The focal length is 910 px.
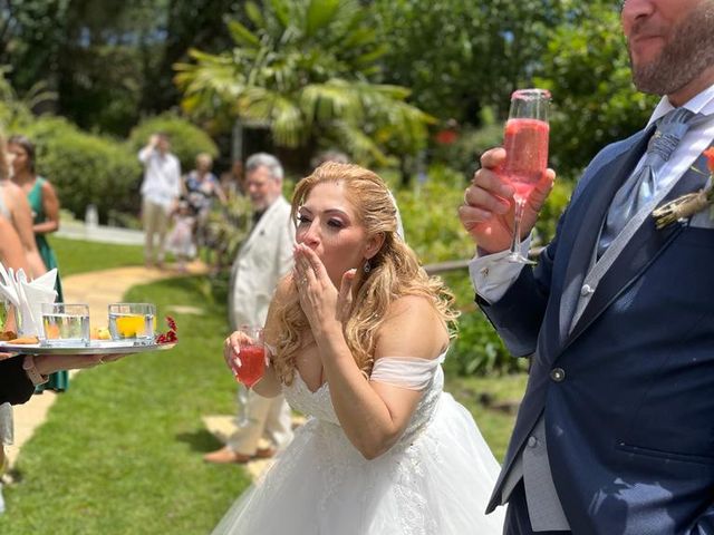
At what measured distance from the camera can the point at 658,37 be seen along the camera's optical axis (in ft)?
6.42

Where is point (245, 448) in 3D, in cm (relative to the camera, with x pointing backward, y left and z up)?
(-639, 78, -128)

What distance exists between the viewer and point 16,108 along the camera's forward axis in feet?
72.5

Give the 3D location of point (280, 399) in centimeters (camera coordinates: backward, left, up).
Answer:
(-654, 55, -95)

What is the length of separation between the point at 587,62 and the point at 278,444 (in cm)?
440

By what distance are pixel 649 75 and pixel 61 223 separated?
18986 millimetres

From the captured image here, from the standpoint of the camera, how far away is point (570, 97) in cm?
835

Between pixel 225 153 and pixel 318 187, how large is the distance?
27.3m

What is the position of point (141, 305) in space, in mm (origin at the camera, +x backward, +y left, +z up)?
(-2754, 654, -117)

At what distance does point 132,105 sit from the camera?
3161cm

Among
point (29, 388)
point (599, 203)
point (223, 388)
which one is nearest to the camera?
point (599, 203)

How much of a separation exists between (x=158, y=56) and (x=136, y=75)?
3.44 feet

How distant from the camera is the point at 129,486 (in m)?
5.78

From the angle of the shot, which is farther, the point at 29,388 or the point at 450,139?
the point at 450,139

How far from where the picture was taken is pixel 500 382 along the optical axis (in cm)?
838

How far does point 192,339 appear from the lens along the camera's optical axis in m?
10.2

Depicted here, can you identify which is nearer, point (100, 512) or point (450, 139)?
point (100, 512)

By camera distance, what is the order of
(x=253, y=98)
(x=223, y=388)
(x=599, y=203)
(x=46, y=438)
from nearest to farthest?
(x=599, y=203) < (x=46, y=438) < (x=223, y=388) < (x=253, y=98)

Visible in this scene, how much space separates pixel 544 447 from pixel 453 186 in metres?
12.2

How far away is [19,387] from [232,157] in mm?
25585

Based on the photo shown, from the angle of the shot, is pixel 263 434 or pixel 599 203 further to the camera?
pixel 263 434

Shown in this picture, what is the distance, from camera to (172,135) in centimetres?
2291

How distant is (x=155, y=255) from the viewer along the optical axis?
16.4 metres
